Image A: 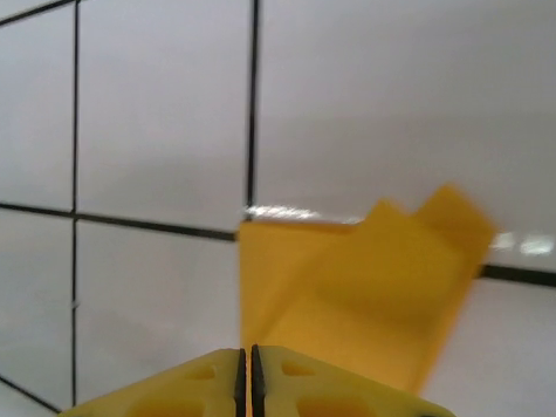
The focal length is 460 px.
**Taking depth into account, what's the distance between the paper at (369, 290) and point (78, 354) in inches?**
around 5.9 in

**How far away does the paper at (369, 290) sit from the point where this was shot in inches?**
around 5.2 in

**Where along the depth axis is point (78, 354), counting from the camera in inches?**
around 8.3 in

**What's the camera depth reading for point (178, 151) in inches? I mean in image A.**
around 6.8 in

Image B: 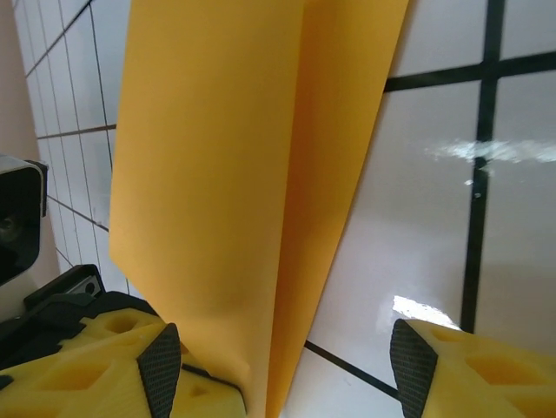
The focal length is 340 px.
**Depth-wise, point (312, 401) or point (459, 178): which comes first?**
point (459, 178)

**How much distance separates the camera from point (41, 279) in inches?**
around 26.5 in

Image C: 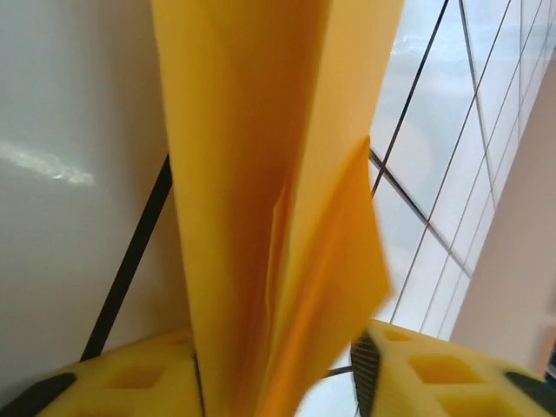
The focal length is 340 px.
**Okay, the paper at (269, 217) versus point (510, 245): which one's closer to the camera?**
the paper at (269, 217)

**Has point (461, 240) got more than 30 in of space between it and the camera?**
nope

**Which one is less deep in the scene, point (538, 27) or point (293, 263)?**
point (293, 263)

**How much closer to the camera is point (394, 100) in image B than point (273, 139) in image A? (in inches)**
2.0 in

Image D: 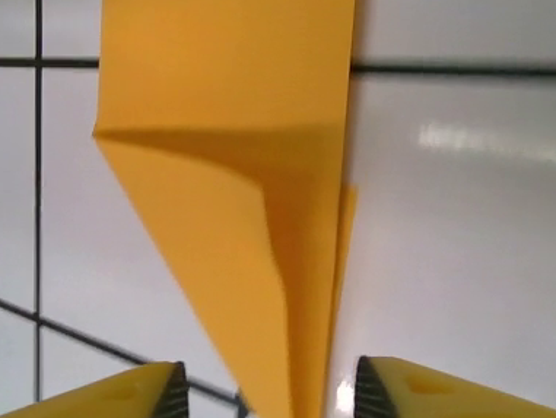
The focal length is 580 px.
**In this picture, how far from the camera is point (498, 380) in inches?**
around 5.3 in

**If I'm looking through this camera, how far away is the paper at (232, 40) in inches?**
around 6.3 in

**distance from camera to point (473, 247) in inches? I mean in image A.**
around 4.8 in

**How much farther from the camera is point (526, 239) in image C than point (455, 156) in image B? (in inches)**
16.4 in

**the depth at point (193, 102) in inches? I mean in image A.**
around 6.6 in

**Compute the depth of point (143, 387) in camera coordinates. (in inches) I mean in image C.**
around 2.5 in

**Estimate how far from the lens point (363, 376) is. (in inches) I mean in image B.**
around 4.9 in

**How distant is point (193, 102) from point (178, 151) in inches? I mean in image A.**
around 0.8 in

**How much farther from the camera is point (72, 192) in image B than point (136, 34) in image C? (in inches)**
15.3 in

